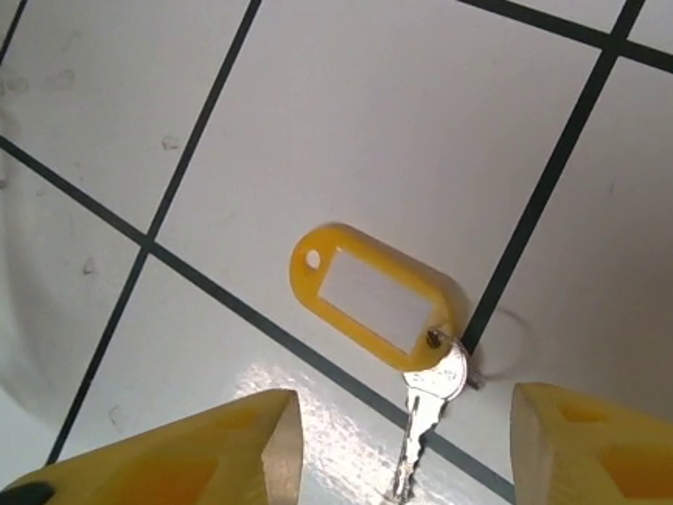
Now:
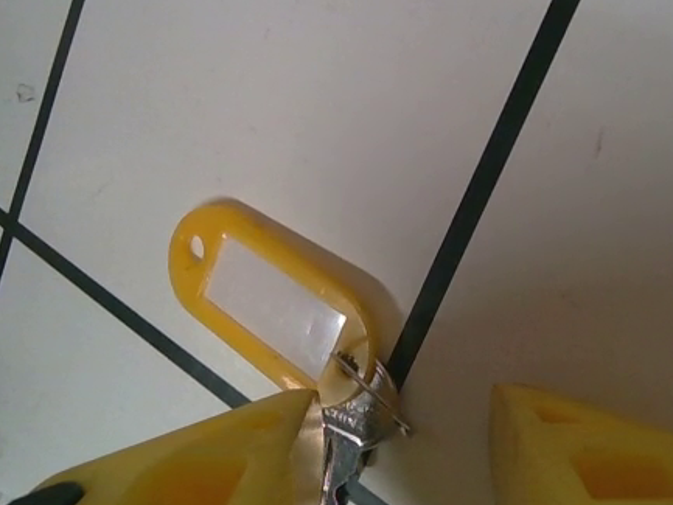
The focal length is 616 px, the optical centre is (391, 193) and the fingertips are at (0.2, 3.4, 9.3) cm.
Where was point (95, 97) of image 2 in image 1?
[231, 148]
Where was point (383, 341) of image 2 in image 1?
[458, 322]
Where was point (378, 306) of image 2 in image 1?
[454, 298]
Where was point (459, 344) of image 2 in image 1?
[518, 323]
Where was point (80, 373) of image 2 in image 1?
[202, 360]
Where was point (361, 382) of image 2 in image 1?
[442, 353]
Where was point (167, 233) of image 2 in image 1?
[288, 249]
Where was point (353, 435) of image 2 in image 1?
[433, 395]
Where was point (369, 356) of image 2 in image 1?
[448, 333]
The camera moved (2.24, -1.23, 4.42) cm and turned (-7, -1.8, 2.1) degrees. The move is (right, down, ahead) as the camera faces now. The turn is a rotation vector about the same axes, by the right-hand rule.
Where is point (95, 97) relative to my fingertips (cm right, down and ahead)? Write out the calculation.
Same point in image 1: (231, 148)
Lens distortion: small
Corrected for the turn = (231, 148) rotated by (7, 1.8, -2.1) degrees = (246, 78)
Parallax in x = 246 - 95 = 151 px
Pixels from centre = 246 - 391 = -145 px
Depth = (focal length * move right - pixels from centre * move ahead) / parallax = (616 * 2.24 - (-145) * 4.42) / 151 = (1379.84 - (-640.9)) / 151 = 2020.74 / 151 = 13.4 cm
Right of the camera = (x - centre x) * depth / focal length = (95 - 391) * 13.4 / 616 = -6.4 cm
Down from the camera = (y - centre y) * depth / focal length = (97 - 193) * 13.4 / 616 = -2.1 cm
Offset = (right, down, depth) - fingertips = (-6.4, -2.1, 13.4) - (0.2, 3.4, 9.3) = (-6.6, -5.5, 4.1) cm
Between the fingers? no
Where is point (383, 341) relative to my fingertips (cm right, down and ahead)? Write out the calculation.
Same point in image 1: (458, 322)
Lens distortion: small
Corrected for the turn = (458, 322) rotated by (7, 1.8, -2.1) degrees = (480, 243)
Parallax in y = 243 - 341 = -98 px
Pixels from centre = 243 - 193 = 50 px
Depth = (focal length * move down - pixels from centre * move ahead) / parallax = (616 * (-1.23) - 50 * 4.42) / (-98) = (-757.68 - 221) / (-98) = -978.68 / (-98) = 10.0 cm
Right of the camera = (x - centre x) * depth / focal length = (383 - 391) * 10.0 / 616 = -0.1 cm
Down from the camera = (y - centre y) * depth / focal length = (341 - 193) * 10.0 / 616 = 2.4 cm
Offset = (right, down, depth) - fingertips = (-0.1, 2.4, 10.0) - (0.2, 3.4, 9.3) = (-0.3, -1.0, 0.7) cm
Between the fingers? maybe
